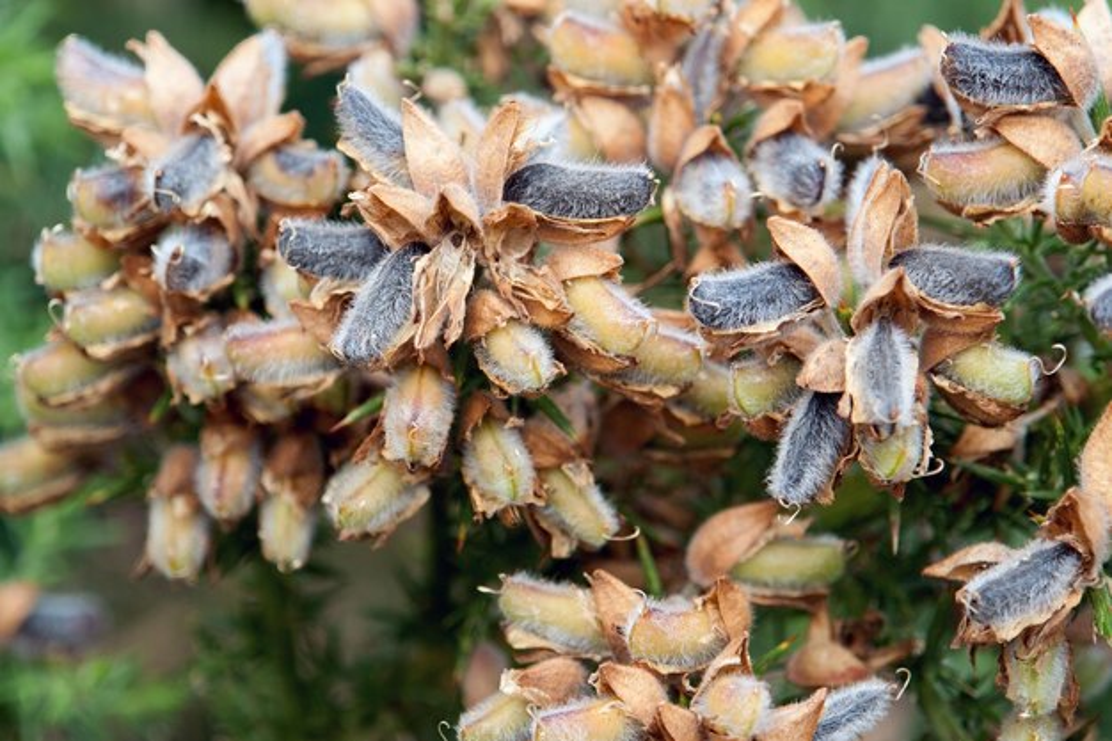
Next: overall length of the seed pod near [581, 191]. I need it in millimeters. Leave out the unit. 15
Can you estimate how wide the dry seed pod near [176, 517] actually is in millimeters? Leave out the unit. 7
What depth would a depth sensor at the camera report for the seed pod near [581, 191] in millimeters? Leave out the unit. 250
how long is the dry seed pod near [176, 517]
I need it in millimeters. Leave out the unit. 16
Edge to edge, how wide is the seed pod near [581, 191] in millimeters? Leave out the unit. 6
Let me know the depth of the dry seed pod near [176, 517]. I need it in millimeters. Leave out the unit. 286
